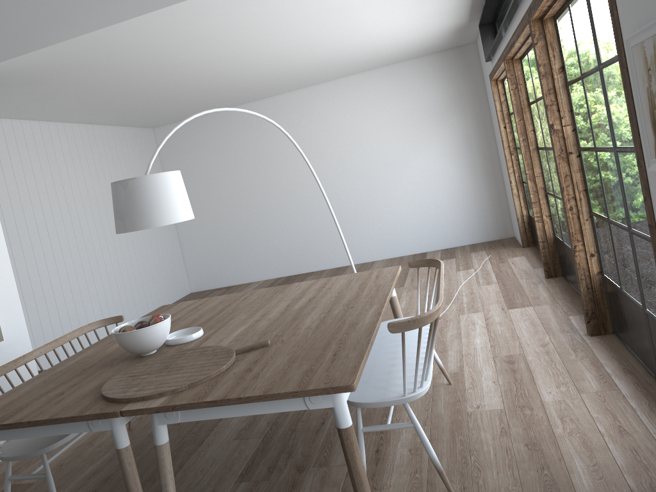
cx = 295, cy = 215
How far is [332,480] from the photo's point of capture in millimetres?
2771

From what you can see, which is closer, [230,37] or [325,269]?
[230,37]

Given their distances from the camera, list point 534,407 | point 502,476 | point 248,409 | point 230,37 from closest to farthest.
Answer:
point 248,409, point 502,476, point 534,407, point 230,37

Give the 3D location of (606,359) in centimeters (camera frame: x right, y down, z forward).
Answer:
(191, 88, 346)

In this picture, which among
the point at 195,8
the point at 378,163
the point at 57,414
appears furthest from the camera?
the point at 378,163

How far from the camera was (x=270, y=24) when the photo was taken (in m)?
4.91

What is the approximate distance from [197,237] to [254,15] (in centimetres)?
545

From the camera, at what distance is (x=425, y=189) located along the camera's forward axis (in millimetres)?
8429

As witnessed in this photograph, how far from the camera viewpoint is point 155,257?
8.76 m

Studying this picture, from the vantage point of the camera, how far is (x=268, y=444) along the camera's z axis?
131 inches

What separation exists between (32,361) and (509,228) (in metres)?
6.45

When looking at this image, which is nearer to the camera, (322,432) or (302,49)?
(322,432)

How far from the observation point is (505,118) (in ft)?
23.4

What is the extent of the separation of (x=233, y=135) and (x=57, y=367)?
20.9ft

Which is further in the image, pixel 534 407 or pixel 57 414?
pixel 534 407

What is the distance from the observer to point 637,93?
196 centimetres

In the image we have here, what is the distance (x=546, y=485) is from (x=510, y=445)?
0.37 m

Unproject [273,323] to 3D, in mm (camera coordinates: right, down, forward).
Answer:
(-117, 580, 3035)

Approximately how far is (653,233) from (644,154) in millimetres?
312

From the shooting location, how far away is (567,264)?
5.13m

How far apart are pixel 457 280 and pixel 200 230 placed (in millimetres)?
4648

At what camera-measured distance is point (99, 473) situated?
3.43 m

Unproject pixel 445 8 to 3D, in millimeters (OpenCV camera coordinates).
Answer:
(1508, -2093, 5706)
